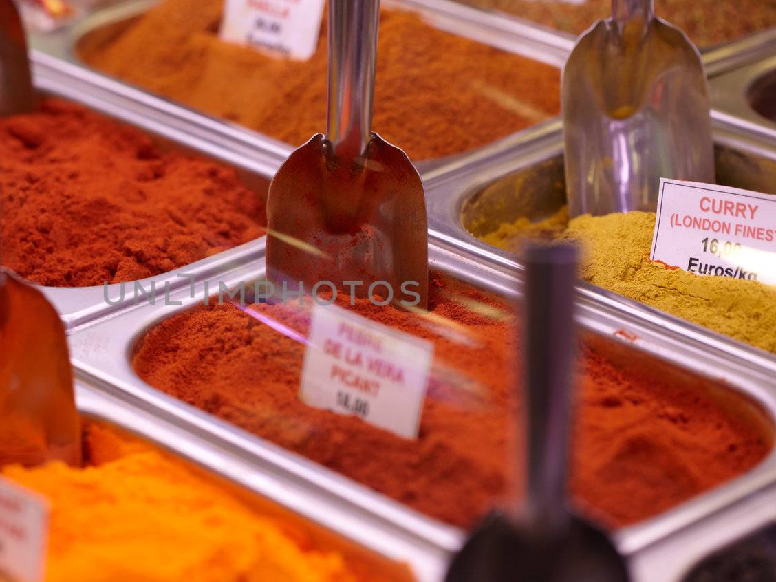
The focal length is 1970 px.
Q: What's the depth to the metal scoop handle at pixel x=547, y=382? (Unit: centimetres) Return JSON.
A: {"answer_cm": 74.6}
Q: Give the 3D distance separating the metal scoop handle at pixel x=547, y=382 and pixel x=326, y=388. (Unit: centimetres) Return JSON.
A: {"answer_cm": 25.5}
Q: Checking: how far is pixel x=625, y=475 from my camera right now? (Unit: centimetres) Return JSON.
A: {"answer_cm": 95.4}
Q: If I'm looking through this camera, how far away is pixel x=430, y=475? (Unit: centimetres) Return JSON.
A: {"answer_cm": 95.3}
